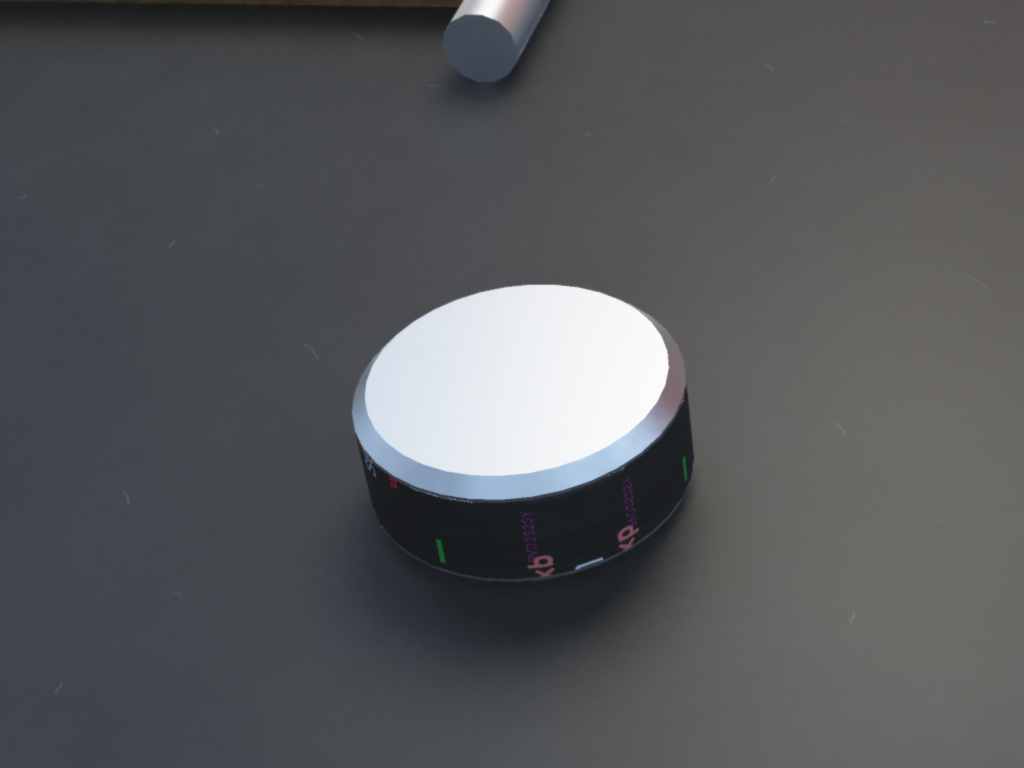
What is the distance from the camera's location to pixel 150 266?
0.62 meters

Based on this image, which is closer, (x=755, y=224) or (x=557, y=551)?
(x=557, y=551)

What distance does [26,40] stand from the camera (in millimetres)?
759

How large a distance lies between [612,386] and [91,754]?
0.15 metres

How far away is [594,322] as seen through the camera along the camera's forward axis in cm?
50.7

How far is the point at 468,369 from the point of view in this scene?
49.9cm

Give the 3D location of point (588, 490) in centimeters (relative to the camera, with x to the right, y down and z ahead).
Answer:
(1.8, 2.5, 46.6)

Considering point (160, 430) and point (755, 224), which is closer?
point (160, 430)

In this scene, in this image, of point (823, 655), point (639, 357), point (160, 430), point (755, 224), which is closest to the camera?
point (823, 655)

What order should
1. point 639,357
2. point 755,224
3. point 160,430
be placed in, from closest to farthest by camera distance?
point 639,357 → point 160,430 → point 755,224

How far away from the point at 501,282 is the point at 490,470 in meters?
0.13

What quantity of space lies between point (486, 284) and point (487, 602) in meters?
0.14

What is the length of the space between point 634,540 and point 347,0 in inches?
12.65

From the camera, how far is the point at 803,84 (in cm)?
65.5

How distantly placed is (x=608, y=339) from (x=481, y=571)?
69mm

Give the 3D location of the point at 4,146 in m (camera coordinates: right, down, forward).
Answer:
(-0.179, -0.084, 0.695)

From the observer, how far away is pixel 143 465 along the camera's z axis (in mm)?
542

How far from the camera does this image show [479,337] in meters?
0.51

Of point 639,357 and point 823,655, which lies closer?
point 823,655

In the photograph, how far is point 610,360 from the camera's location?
0.49m

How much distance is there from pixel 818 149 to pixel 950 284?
84mm

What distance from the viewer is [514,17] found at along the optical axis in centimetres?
67.6

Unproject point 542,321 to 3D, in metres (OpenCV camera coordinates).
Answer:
(0.008, -0.016, 0.511)
